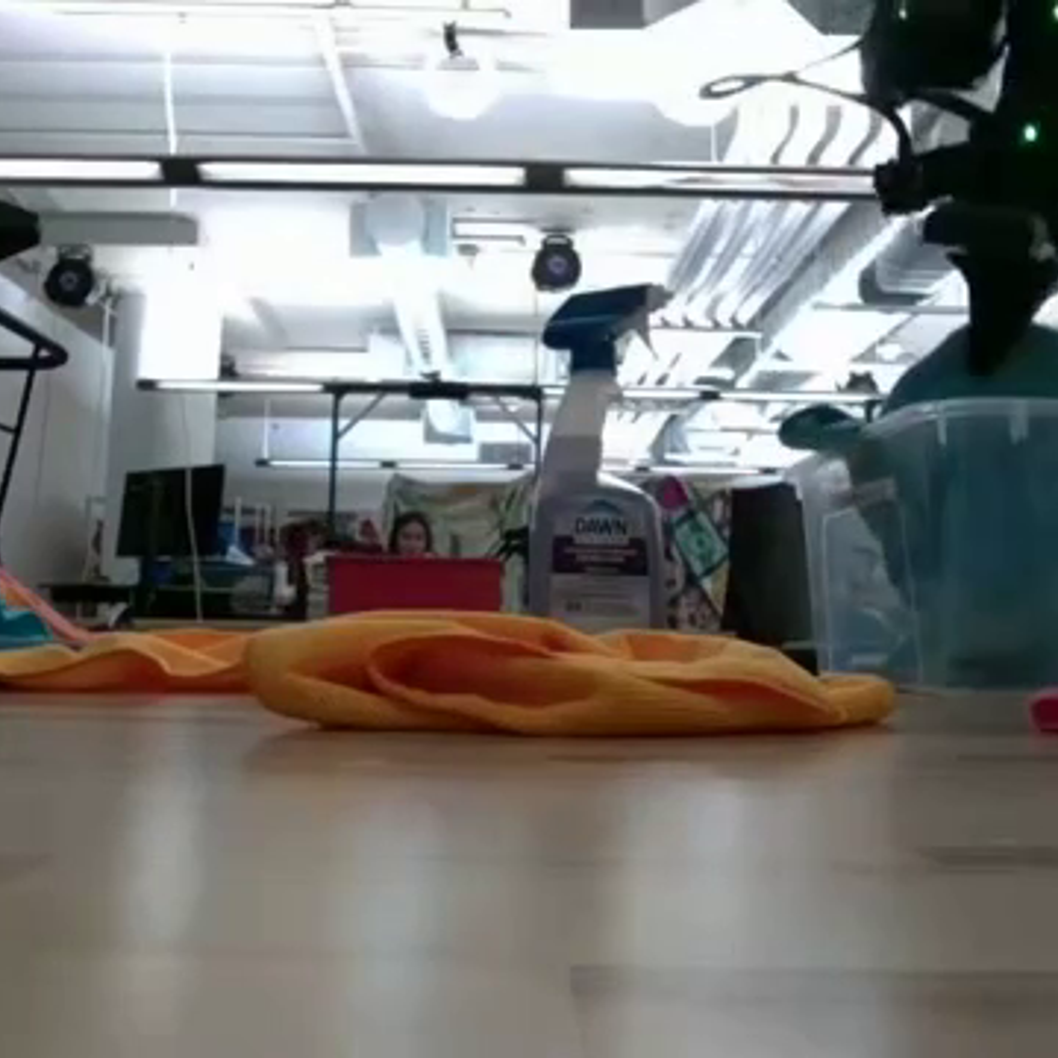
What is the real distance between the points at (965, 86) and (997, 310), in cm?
13.0
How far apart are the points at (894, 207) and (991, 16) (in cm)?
10.7
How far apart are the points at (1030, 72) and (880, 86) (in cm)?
8.9
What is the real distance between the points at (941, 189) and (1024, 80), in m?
0.07
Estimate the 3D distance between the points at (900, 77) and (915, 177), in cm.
6.6
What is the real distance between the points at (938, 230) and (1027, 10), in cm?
13.1
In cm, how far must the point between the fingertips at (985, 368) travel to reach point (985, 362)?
0.7
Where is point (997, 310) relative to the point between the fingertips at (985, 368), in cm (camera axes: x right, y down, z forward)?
-0.6, -3.0, -2.5
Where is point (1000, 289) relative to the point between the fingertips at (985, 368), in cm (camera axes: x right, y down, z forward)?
-0.6, -4.2, -2.9
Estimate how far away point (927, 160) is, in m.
0.55
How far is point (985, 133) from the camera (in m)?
0.54
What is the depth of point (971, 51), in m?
0.54
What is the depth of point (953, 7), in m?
0.53
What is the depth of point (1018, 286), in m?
0.55
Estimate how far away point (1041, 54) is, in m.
0.51
